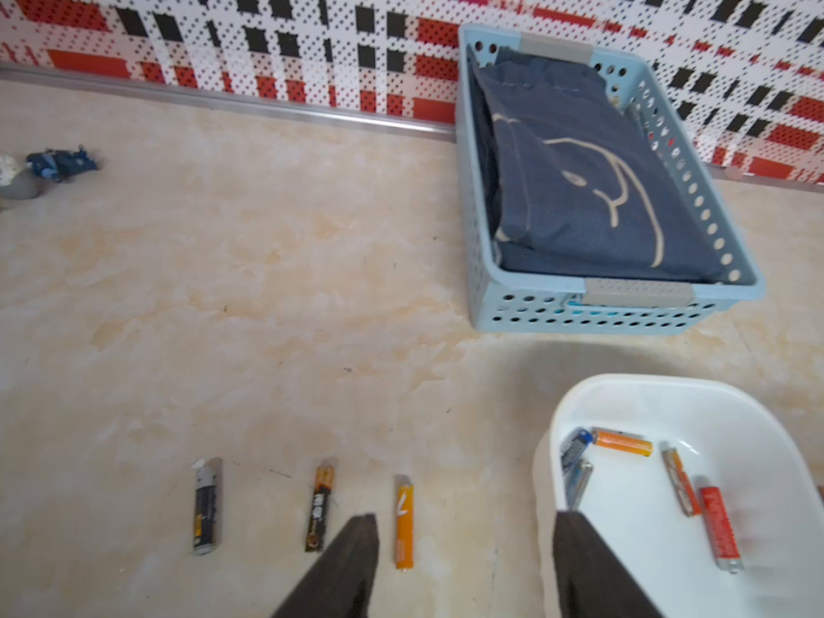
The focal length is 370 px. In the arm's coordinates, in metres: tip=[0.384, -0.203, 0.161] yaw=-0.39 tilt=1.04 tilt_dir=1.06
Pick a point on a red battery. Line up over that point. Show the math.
Red battery: at (723, 540)
Spot straight below the gripper: (417, 553)
Error right in the image ≈ 0.204 m
Error up in the image ≈ 0.007 m
Image right, in the arm's axes = (cos(yaw), sin(yaw)) = (cos(-0.39), sin(-0.39)) = (0.925, -0.380)
Image up, in the arm's axes = (-sin(yaw), cos(yaw)) = (0.380, 0.925)
Move = error right * image right + error up * image up = 0.204 * (0.925, -0.380) + 0.007 * (0.380, 0.925) = (0.191, -0.071) m
Goal = tip + move = (0.384, -0.203) + (0.191, -0.071) = (0.575, -0.274) m
Distance to move = sqrt(0.191^2 + (-0.071)^2) = 0.204 m
Already lined up (within 0.02 m)? 0.204 >= 0.02, so no
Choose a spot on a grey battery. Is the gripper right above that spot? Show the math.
Grey battery: at (209, 470)
Spot straight below the gripper: (417, 553)
Error right in the image ≈ -0.126 m
Error up in the image ≈ 0.041 m
Image right, in the arm's axes = (cos(yaw), sin(yaw)) = (cos(-0.39), sin(-0.39)) = (0.925, -0.380)
Image up, in the arm's axes = (-sin(yaw), cos(yaw)) = (0.380, 0.925)
Move = error right * image right + error up * image up = -0.126 * (0.925, -0.380) + 0.041 * (0.380, 0.925) = (-0.101, 0.086) m
Goal = tip + move = (0.384, -0.203) + (-0.101, 0.086) = (0.283, -0.117) m
Distance to move = sqrt((-0.101)^2 + 0.086^2) = 0.133 m
Lined up (within 0.02 m)? 0.133 >= 0.02, so no
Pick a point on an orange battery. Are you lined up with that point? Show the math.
Orange battery: at (617, 440)
Spot straight below the gripper: (417, 553)
Error right in the image ≈ 0.140 m
Error up in the image ≈ 0.066 m
Image right, in the arm's axes = (cos(yaw), sin(yaw)) = (cos(-0.39), sin(-0.39)) = (0.925, -0.380)
Image up, in the arm's axes = (-sin(yaw), cos(yaw)) = (0.380, 0.925)
Move = error right * image right + error up * image up = 0.140 * (0.925, -0.380) + 0.066 * (0.380, 0.925) = (0.155, 0.008) m
Goal = tip + move = (0.384, -0.203) + (0.155, 0.008) = (0.539, -0.195) m
Distance to move = sqrt(0.155^2 + 0.008^2) = 0.155 m
Lined up (within 0.02 m)? 0.155 >= 0.02, so no
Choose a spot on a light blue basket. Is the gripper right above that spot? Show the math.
Light blue basket: at (515, 301)
Spot straight below the gripper: (417, 553)
Error right in the image ≈ 0.056 m
Error up in the image ≈ 0.142 m
Image right, in the arm's axes = (cos(yaw), sin(yaw)) = (cos(-0.39), sin(-0.39)) = (0.925, -0.380)
Image up, in the arm's axes = (-sin(yaw), cos(yaw)) = (0.380, 0.925)
Move = error right * image right + error up * image up = 0.056 * (0.925, -0.380) + 0.142 * (0.380, 0.925) = (0.106, 0.110) m
Goal = tip + move = (0.384, -0.203) + (0.106, 0.110) = (0.490, -0.093) m
Distance to move = sqrt(0.106^2 + 0.110^2) = 0.153 m
Lined up (within 0.02 m)? 0.153 >= 0.02, so no
